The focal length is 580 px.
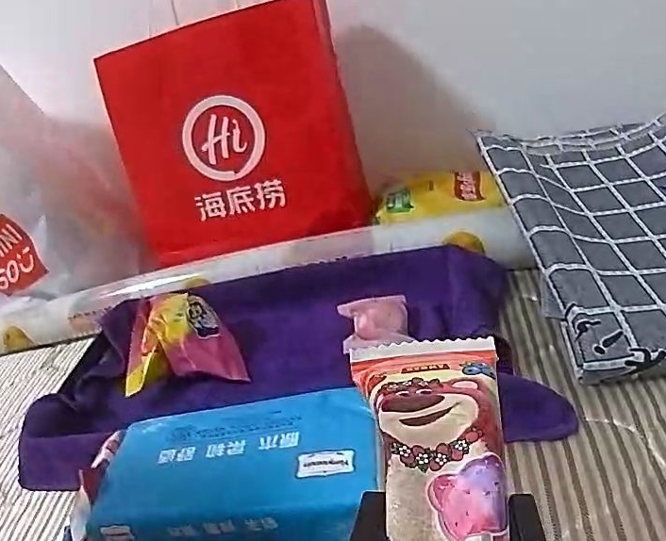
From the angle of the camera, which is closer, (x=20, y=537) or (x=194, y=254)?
(x=20, y=537)

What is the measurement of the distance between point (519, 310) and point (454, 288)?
58 mm

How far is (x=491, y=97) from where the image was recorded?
609 mm

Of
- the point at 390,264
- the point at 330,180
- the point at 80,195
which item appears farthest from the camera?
the point at 80,195

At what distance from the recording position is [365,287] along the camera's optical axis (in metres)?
0.497

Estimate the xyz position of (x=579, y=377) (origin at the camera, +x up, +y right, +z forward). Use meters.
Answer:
(-0.067, 0.158, 0.347)

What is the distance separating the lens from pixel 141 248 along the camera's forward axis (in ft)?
2.110

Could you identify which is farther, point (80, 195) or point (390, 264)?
point (80, 195)

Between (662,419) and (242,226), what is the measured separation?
1.387ft

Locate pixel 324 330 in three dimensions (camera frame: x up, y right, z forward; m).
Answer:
(-0.048, -0.007, 0.468)

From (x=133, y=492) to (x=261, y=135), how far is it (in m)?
0.357

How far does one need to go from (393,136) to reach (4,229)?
44.5 cm

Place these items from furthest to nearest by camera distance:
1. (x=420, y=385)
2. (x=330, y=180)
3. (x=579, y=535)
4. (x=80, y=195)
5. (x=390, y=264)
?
(x=80, y=195), (x=330, y=180), (x=390, y=264), (x=579, y=535), (x=420, y=385)

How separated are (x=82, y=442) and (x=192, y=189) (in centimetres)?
29.0

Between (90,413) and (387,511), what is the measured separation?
397 millimetres

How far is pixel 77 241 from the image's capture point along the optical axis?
58.8cm

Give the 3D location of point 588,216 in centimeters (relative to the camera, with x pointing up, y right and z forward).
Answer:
(5.0, 20.9, 45.1)

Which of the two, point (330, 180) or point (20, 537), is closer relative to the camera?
point (20, 537)

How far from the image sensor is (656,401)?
12.29 inches

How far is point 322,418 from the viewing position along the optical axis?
0.284m

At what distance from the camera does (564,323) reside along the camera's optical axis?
1.258 ft

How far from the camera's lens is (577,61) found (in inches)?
22.71

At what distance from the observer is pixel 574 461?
0.288 m
